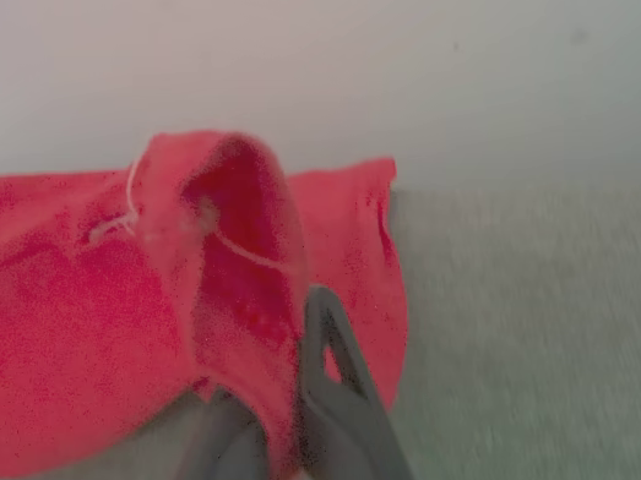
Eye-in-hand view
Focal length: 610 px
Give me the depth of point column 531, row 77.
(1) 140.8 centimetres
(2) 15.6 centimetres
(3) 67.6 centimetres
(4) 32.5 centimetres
4
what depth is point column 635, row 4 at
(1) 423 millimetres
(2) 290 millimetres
2
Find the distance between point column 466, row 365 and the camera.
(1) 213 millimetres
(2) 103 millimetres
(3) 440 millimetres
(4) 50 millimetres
1
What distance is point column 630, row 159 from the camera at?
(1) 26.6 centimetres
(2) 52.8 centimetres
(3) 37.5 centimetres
3
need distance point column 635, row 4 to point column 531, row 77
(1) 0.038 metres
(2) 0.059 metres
2
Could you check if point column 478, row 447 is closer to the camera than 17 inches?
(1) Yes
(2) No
1
